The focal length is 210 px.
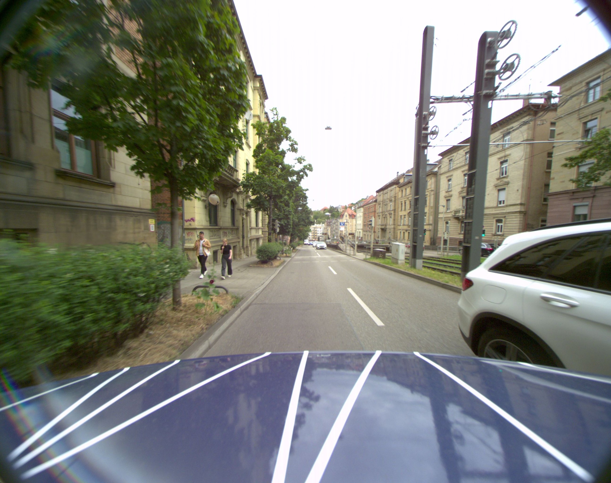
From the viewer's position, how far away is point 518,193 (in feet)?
78.1

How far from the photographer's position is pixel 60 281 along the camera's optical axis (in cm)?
182

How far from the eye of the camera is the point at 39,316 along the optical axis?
59.9 inches

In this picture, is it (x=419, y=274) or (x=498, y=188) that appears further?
(x=498, y=188)

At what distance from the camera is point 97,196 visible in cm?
537

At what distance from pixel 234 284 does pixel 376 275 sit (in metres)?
6.38

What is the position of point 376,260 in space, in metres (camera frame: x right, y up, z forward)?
(4.92, -1.17, 15.14)

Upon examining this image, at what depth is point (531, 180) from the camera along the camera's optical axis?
2326 centimetres

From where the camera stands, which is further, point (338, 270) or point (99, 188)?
point (338, 270)

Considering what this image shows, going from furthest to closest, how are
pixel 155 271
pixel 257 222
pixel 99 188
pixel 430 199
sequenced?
1. pixel 430 199
2. pixel 257 222
3. pixel 99 188
4. pixel 155 271

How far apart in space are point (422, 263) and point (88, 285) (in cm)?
426

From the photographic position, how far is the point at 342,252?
2723 centimetres

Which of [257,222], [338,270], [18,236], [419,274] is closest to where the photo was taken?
[419,274]

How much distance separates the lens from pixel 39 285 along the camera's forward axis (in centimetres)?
170

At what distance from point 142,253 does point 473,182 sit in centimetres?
1038

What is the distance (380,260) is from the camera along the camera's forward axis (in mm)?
14312

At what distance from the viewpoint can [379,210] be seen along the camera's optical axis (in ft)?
231

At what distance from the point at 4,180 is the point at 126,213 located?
2509 millimetres

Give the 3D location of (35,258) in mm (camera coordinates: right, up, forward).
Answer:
(-5165, -271, 4092)

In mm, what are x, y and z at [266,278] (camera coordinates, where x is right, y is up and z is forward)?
(-1755, -1534, 9474)

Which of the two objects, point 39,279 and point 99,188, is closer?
point 39,279

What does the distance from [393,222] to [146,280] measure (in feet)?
204

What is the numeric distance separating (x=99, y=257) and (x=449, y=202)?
42461 mm
